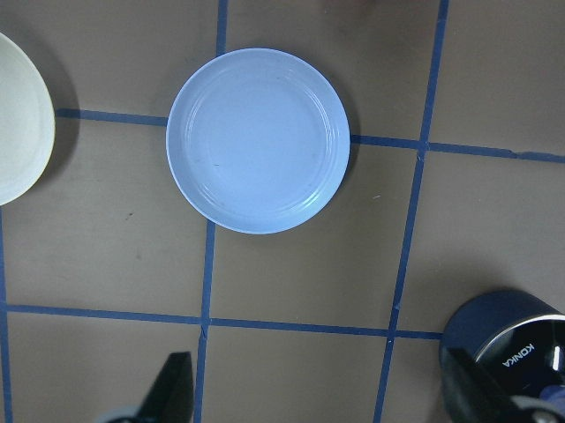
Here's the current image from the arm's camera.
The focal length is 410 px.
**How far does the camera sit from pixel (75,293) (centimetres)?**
Its depth is about 50.6 cm.

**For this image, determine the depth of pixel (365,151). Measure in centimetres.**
48.3 cm from the camera.

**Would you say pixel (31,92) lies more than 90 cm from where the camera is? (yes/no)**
No

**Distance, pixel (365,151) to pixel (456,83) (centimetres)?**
12.9 cm

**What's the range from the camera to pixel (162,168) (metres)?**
The camera is 0.478 m from pixel (162,168).

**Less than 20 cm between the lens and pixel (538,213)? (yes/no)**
No

